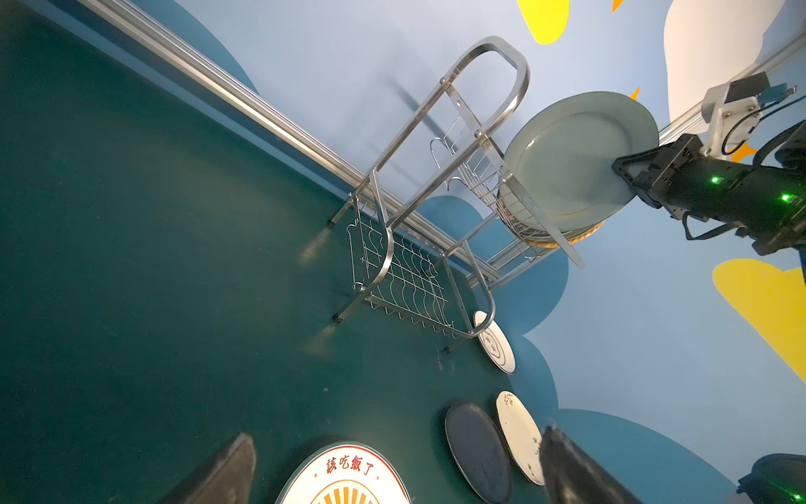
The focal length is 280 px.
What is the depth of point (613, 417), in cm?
69.9
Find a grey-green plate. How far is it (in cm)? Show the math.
Location: (597, 127)
Edges: (550, 105), (628, 201)
Apparent span = √((628 - 550)² + (201 - 105)²) = 124 px
Physical span ≈ 17.8 cm
Distance from the camera = focal length × physical span / apparent span = 280 × 17.8 / 124 = 40.2 cm
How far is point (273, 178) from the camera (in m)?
0.539
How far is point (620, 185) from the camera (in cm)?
41.8
